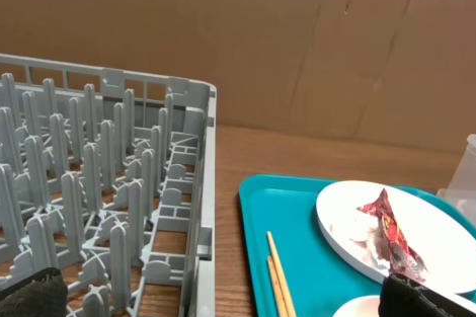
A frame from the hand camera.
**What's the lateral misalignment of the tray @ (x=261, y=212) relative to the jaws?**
right by 45 millimeters

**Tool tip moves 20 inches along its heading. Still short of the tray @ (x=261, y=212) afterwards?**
no

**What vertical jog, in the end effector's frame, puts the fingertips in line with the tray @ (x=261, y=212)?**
down by 149 millimeters

